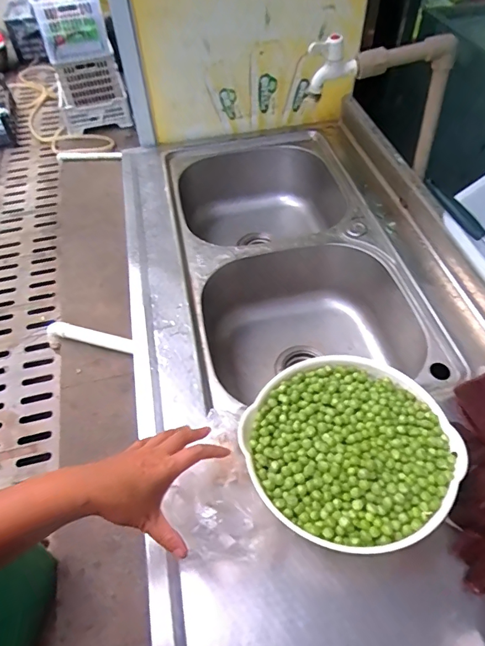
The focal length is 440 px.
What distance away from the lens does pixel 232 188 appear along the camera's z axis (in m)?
1.17

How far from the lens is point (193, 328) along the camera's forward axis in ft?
2.42

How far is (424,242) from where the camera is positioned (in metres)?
0.83

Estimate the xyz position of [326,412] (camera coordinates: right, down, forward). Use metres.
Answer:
(0.097, 0.104, 0.510)

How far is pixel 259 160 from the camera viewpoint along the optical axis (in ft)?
3.70

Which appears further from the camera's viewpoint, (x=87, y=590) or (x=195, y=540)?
(x=87, y=590)

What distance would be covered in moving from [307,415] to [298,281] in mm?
472

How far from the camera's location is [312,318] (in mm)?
966

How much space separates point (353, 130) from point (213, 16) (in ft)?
1.25

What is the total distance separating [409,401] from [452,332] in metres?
0.26

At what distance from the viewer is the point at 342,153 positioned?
1.13m

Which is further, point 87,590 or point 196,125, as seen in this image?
point 87,590

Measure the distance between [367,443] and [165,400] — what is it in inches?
11.94

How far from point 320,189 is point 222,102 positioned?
12.96 inches

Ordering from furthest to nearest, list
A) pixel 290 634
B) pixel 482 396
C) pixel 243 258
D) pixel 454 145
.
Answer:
pixel 454 145
pixel 243 258
pixel 482 396
pixel 290 634

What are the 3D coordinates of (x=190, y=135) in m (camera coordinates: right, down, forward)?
(-0.129, -0.468, 1.103)

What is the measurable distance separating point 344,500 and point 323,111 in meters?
0.99

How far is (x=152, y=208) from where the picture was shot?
1.00 m

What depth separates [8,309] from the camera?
2.36 metres

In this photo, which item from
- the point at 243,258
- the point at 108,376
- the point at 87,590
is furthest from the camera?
the point at 108,376

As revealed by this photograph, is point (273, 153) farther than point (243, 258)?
Yes

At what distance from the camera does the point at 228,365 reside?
975 mm

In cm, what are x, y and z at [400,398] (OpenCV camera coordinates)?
(18.6, 8.9, 52.0)
